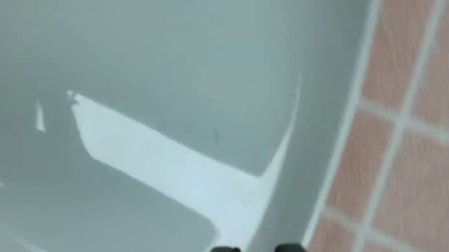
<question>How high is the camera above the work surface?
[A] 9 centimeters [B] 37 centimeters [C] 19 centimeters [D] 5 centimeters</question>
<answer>C</answer>
